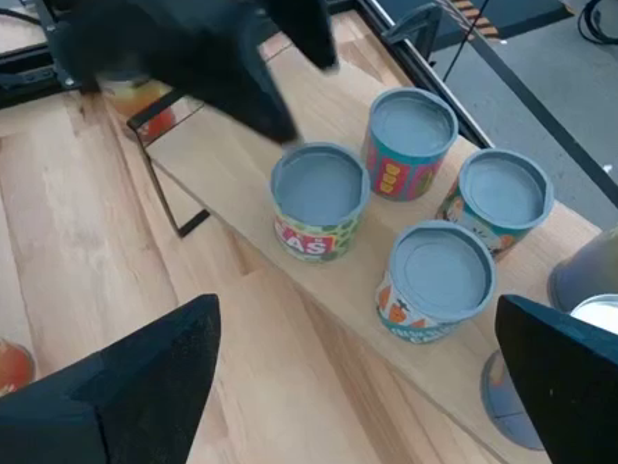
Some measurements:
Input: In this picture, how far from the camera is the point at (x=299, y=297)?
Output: Around 47.0cm
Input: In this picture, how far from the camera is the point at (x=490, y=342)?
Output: Around 30.4cm
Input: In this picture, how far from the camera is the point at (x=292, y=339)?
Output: Around 44.9cm
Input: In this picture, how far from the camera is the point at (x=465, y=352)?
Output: Around 30.0cm
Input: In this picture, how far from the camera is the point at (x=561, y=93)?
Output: Around 177.4cm
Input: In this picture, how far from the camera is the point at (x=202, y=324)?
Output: Around 9.2cm
